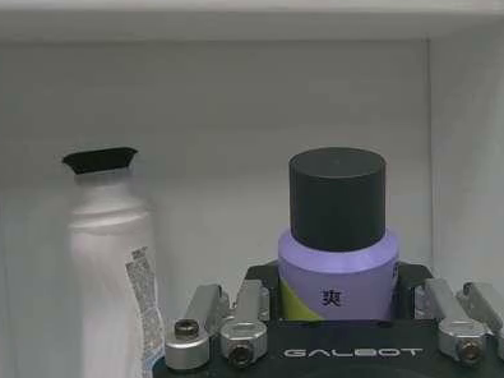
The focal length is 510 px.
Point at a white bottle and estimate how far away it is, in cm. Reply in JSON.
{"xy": [111, 230], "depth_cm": 23.3}
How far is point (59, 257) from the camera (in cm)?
27.6
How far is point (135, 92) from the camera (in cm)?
28.4
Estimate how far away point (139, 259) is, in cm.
24.1
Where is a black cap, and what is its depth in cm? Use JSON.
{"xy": [88, 161], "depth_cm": 23.6}
